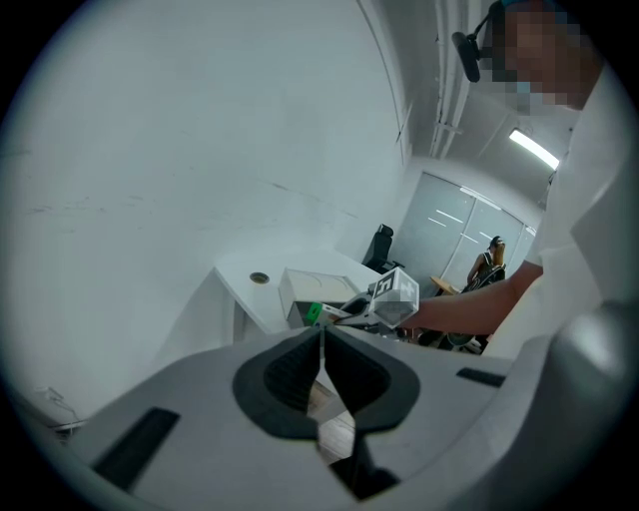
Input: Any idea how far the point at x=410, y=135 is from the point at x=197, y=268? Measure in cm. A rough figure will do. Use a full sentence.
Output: Measured point to point, the point at x=410, y=135 and the point at x=197, y=268 are 259 cm apart.
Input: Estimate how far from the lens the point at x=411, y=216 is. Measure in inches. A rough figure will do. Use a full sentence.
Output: The distance from the camera to the point at x=411, y=216 is 87 in.
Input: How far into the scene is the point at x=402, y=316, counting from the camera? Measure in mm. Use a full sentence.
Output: The point at x=402, y=316 sits 238 mm from the camera.
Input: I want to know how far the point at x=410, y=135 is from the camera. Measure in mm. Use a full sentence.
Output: From where the picture was taken, the point at x=410, y=135 is about 1544 mm away.
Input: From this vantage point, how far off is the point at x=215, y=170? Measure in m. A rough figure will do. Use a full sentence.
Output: The point at x=215, y=170 has a depth from the camera of 0.30 m.
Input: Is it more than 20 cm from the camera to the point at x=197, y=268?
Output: yes
